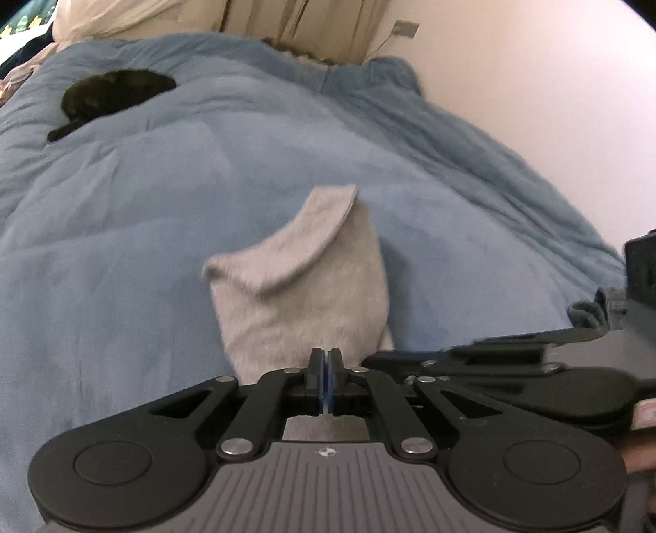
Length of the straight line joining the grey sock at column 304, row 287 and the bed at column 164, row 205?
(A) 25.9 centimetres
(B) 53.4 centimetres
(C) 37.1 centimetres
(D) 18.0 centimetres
D
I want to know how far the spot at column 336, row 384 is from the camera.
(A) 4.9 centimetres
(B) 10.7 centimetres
B
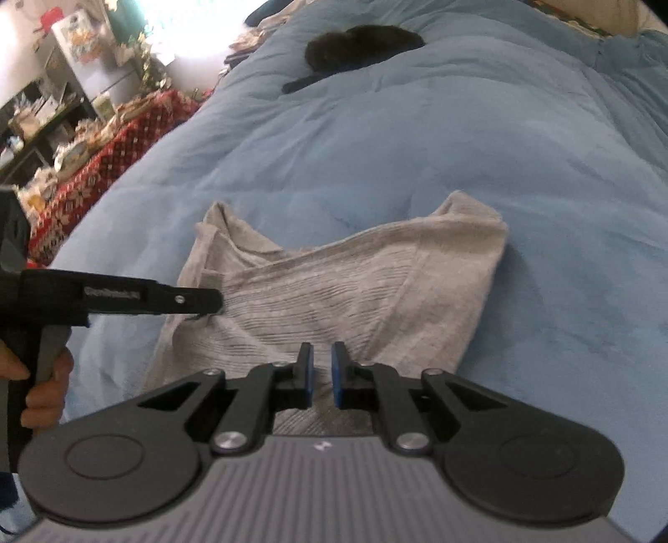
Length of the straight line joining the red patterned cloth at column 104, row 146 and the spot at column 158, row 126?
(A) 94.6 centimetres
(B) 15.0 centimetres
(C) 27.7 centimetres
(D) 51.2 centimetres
C
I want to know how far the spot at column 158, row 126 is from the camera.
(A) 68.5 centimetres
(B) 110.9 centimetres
B
